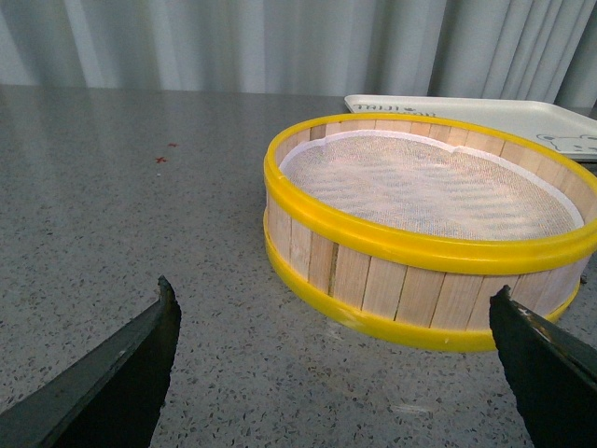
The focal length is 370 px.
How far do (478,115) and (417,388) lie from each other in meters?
0.58

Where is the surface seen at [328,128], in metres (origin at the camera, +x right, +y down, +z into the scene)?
(0.027, -0.089, 0.327)

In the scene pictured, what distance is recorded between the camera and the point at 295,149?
30.3 cm

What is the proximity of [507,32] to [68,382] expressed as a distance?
79.2 cm

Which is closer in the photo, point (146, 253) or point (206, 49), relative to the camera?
point (146, 253)

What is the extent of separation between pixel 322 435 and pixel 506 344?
94 millimetres

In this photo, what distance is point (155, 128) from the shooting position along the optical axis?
49.6cm

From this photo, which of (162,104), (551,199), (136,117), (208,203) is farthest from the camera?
(162,104)

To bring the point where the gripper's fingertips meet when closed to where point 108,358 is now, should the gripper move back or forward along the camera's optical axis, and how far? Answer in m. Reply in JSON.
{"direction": "back", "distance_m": 0.030}

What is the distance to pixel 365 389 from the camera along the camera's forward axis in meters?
0.17

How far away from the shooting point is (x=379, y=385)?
0.18 metres

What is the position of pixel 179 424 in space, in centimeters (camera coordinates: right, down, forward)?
(-5.0, 8.2, 15.7)

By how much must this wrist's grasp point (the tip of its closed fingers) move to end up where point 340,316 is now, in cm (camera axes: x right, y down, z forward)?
(1.4, 2.7, 10.5)

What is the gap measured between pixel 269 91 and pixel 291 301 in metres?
0.57

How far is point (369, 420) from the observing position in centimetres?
16.2

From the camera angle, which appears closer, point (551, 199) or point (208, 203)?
point (551, 199)

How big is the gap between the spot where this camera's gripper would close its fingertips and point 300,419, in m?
0.09

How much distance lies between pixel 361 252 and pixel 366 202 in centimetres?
10.1

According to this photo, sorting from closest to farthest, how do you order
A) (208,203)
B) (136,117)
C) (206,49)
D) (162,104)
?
(208,203) < (136,117) < (162,104) < (206,49)

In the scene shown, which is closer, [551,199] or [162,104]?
[551,199]

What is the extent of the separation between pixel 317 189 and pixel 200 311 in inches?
5.10

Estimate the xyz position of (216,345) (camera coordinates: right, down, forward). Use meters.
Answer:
(-0.042, 0.060, 0.192)

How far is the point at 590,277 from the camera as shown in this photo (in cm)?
25.8

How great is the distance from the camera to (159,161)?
0.40m

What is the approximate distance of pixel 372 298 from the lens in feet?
0.63

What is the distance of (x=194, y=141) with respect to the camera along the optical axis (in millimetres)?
458

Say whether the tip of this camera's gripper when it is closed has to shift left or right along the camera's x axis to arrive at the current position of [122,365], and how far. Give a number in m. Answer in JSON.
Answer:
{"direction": "left", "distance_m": 0.043}
